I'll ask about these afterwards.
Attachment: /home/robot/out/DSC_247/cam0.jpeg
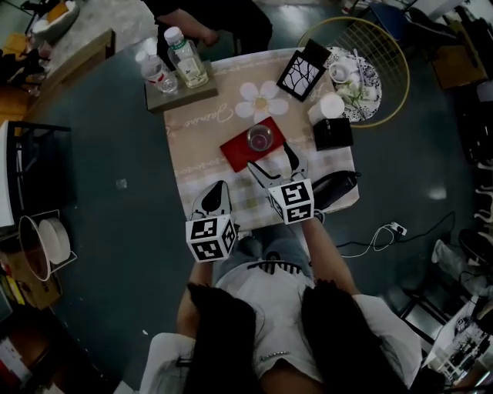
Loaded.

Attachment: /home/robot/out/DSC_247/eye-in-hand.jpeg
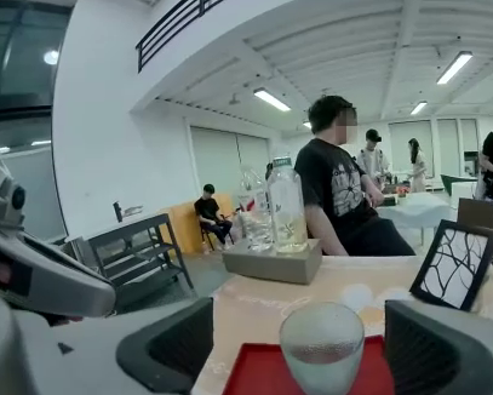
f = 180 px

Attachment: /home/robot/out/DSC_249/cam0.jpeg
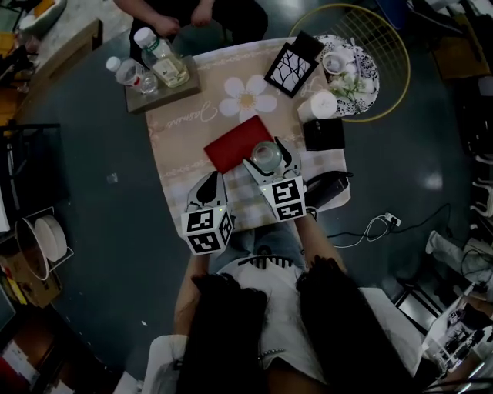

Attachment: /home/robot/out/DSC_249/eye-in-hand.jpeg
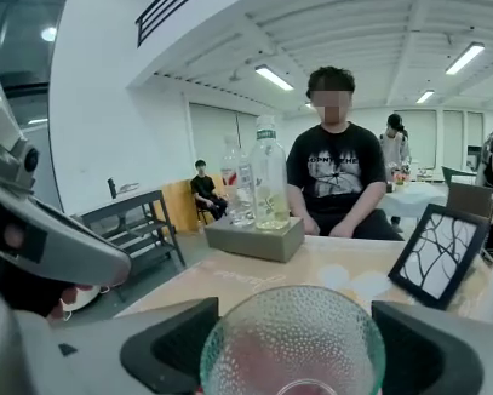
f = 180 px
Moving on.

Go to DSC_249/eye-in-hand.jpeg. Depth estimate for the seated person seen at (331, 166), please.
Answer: Maybe 0.76 m.
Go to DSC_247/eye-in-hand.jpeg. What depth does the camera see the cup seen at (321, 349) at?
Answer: Somewhere near 0.12 m.
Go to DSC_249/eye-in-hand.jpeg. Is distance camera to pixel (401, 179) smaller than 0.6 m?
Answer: No
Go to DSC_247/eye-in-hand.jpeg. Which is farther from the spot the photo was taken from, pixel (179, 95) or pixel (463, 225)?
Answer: Pixel (179, 95) is farther.
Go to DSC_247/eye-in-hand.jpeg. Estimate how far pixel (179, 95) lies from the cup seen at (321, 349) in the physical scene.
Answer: Roughly 3.63 m.
